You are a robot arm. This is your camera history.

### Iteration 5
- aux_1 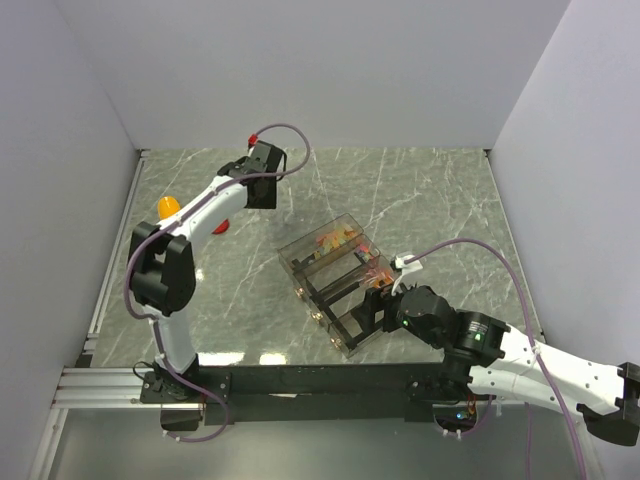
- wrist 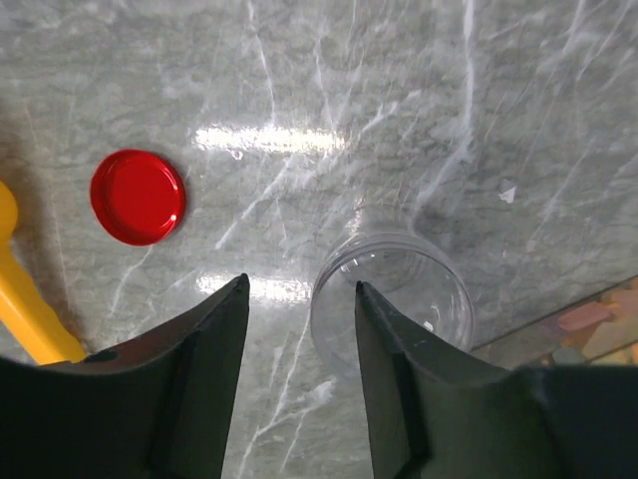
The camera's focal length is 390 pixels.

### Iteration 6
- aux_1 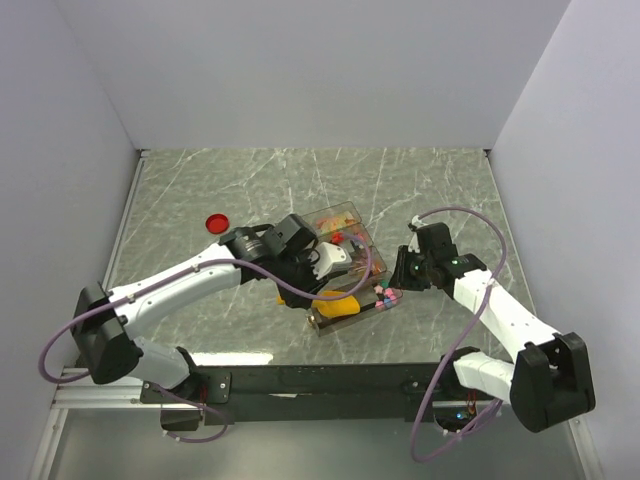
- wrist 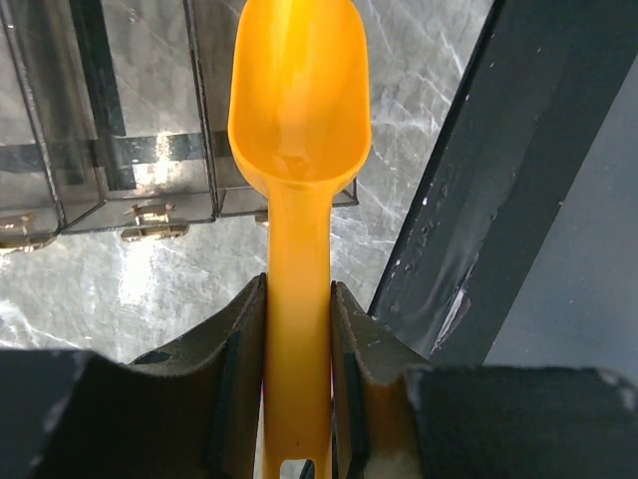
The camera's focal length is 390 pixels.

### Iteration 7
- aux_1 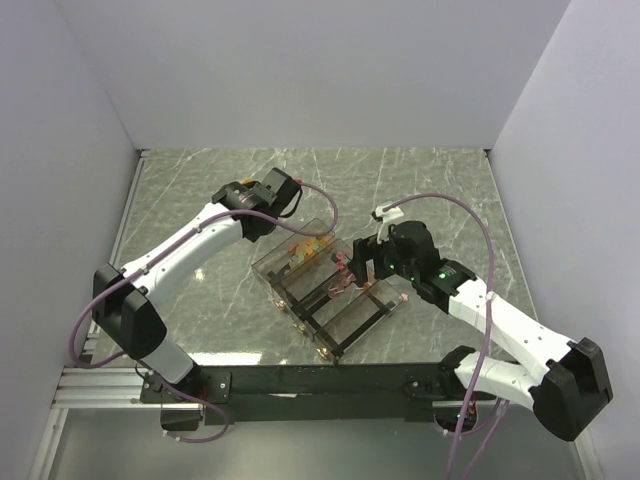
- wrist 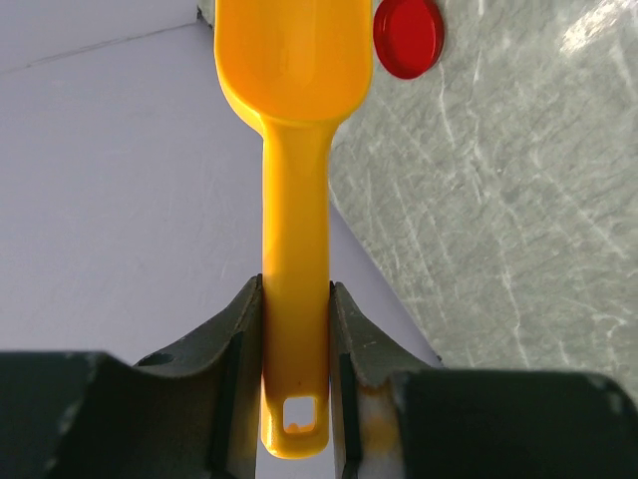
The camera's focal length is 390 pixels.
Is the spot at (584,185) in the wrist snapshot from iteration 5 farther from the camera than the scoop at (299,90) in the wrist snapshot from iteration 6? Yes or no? yes
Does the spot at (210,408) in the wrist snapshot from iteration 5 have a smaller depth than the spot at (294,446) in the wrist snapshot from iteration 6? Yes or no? yes
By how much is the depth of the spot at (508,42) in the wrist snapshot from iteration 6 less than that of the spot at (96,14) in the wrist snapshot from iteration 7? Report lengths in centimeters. 23.8 cm
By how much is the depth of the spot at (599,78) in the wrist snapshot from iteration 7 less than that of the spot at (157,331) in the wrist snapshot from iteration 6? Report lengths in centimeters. 6.6 cm
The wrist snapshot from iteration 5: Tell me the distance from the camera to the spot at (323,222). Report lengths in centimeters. 26.2 cm
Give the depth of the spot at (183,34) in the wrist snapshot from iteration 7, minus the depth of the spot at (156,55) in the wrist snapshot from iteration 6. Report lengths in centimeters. 37.3 cm
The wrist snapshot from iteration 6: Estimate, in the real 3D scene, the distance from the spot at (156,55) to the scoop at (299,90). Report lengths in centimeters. 12.6 cm
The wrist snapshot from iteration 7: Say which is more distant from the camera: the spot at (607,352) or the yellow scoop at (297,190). the spot at (607,352)
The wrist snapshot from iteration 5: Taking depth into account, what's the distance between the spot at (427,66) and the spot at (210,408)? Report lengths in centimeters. 22.3 cm
